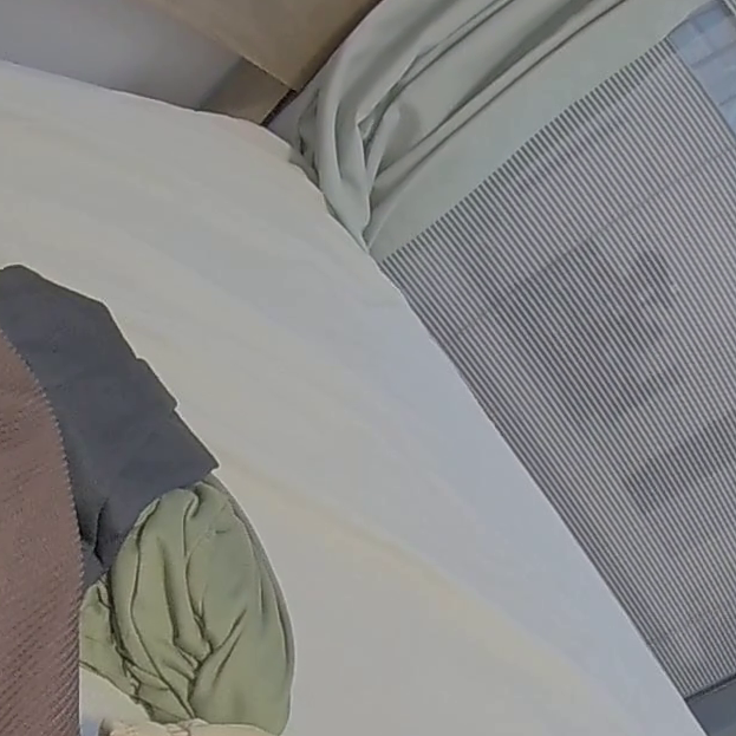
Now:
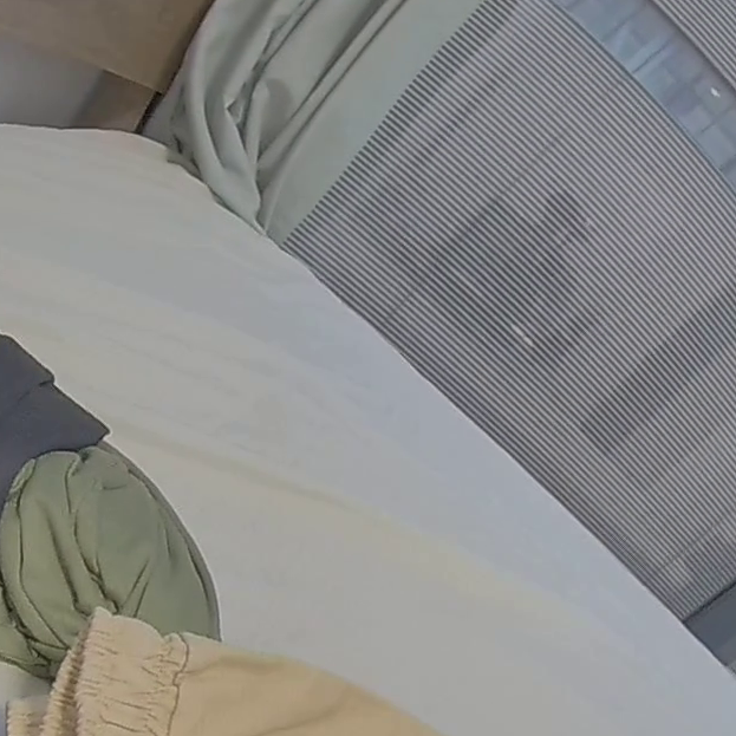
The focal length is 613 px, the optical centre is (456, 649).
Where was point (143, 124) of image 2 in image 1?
[271, 118]
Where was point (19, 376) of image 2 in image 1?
[152, 408]
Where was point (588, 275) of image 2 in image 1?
[666, 348]
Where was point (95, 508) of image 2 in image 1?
[207, 552]
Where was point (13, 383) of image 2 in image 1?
[147, 415]
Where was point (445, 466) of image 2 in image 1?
[498, 515]
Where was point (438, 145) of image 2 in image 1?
[548, 194]
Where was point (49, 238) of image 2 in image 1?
[172, 234]
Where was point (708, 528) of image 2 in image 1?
[731, 609]
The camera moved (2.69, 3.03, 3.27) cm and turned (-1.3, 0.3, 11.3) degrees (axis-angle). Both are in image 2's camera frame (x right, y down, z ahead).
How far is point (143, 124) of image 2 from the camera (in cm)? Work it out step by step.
In image 1: (271, 118)
Lens distortion: too large to triangulate
Depth ~ 71.9 cm
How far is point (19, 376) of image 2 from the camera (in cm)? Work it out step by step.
In image 1: (152, 408)
Lens distortion: too large to triangulate
Depth ~ 21.8 cm
